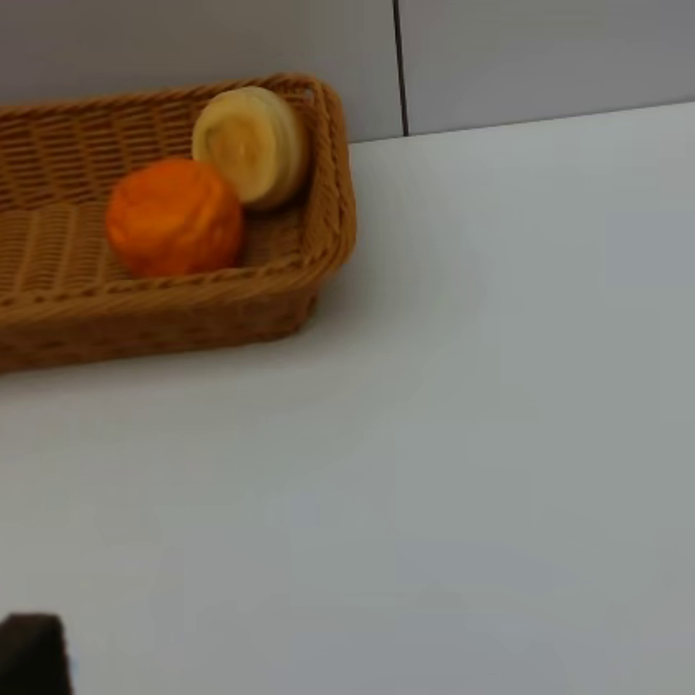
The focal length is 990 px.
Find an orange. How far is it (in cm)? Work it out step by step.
Location: (173, 214)
Endpoints: (106, 217), (242, 217)
Span in the image = 242 - 106 = 136 px
Real span ~ 7.3 cm
Depth = focal length * real span / span in the image = 990 * 7.3 / 136 = 53.1 cm
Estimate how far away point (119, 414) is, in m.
0.519
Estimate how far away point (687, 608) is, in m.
0.413
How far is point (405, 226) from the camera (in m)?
0.615
